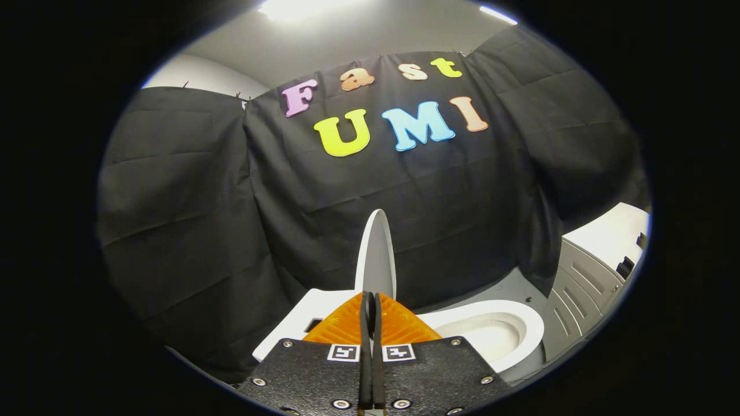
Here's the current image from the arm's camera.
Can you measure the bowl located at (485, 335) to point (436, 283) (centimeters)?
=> Approximately 67.7cm.
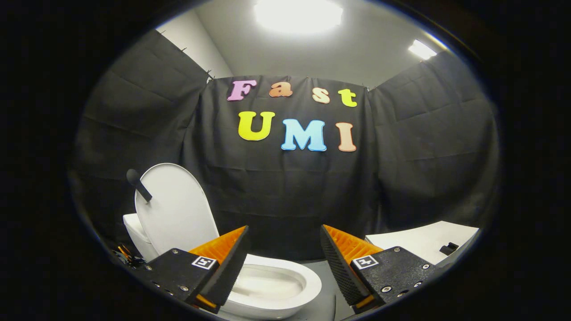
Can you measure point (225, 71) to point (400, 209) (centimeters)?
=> Approximately 349.3cm.
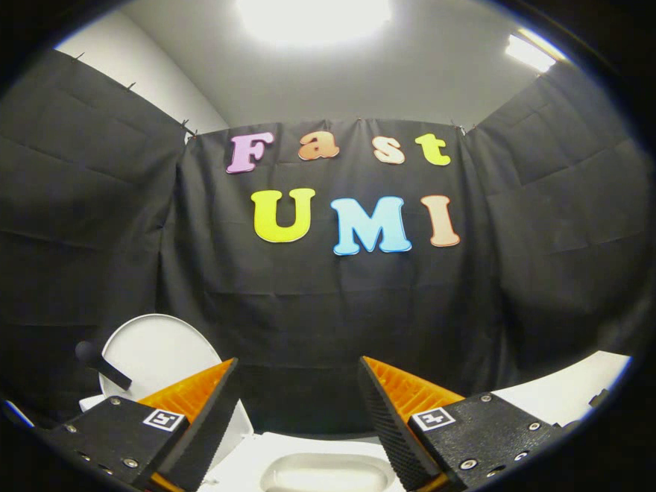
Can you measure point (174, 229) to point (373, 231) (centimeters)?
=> Approximately 97.6cm.
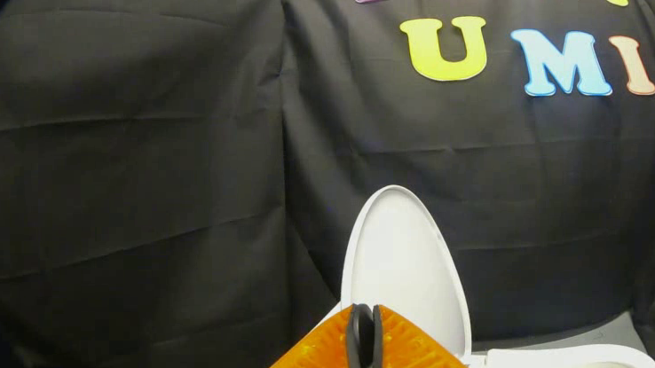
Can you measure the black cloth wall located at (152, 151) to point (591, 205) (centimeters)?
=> Approximately 134.3cm.
